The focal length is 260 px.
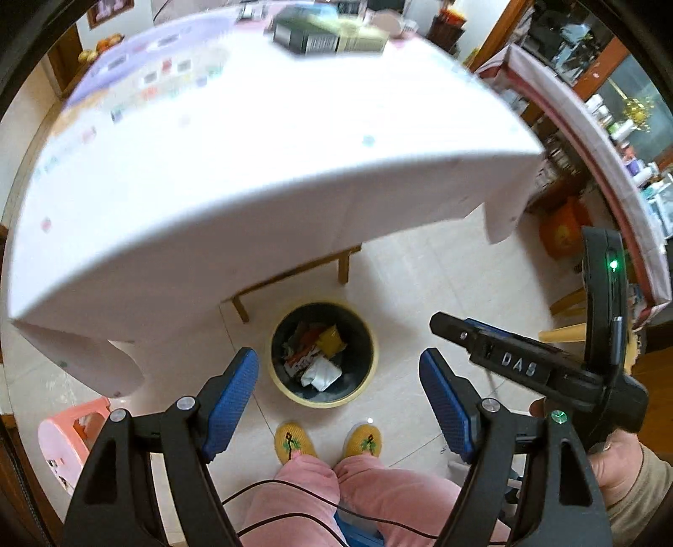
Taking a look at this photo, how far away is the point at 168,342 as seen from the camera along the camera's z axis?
683 millimetres

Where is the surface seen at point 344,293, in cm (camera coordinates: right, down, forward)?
(2.9, 3.1, 82.4)

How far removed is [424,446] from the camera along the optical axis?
71.5 cm

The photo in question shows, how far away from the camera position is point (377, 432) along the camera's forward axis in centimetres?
68.7

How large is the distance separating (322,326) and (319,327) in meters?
0.01

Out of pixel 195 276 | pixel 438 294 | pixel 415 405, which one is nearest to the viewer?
pixel 195 276

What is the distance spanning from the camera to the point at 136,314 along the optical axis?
205 mm

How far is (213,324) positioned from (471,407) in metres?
0.78

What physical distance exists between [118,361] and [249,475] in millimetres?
598

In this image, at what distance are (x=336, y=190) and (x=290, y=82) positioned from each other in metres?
0.12

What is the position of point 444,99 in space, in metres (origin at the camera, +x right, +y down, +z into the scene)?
(0.128, -0.216, 0.226)

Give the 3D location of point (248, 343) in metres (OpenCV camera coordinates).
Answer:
(-0.259, 0.176, 0.731)

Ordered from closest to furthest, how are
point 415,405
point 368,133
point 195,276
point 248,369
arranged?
1. point 248,369
2. point 368,133
3. point 195,276
4. point 415,405

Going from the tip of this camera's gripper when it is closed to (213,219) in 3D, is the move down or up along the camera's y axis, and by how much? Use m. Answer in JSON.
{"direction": "up", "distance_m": 0.078}

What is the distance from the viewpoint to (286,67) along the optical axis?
0.20 meters

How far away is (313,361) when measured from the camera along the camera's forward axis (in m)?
0.65

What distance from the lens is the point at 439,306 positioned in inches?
34.30

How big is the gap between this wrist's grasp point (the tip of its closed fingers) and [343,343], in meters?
0.58

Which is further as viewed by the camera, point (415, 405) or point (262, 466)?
point (415, 405)

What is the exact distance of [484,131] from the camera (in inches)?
8.70

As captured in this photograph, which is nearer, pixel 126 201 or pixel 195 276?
pixel 126 201

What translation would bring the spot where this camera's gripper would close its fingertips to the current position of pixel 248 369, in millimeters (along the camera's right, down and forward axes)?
(-38, 3, -25)

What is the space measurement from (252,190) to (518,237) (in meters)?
1.36

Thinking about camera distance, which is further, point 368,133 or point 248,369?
point 368,133

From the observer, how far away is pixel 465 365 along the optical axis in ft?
2.67

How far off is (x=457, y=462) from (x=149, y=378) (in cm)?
108.2

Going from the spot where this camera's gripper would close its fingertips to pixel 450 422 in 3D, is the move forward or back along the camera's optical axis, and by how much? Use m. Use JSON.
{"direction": "back", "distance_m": 0.055}
